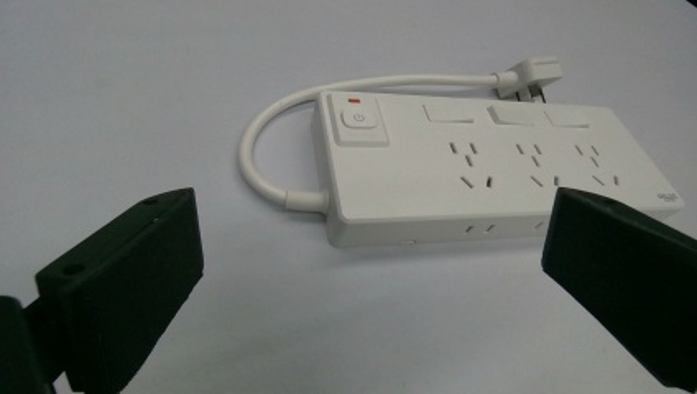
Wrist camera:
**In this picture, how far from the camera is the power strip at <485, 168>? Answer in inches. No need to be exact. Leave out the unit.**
8

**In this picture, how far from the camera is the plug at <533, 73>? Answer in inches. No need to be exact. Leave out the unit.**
10

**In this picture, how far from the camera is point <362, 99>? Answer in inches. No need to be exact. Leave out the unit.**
8

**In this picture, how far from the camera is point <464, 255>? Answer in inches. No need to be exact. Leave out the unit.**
8

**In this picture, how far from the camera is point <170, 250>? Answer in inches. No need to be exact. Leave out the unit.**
3

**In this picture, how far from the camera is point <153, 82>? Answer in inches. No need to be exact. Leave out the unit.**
8

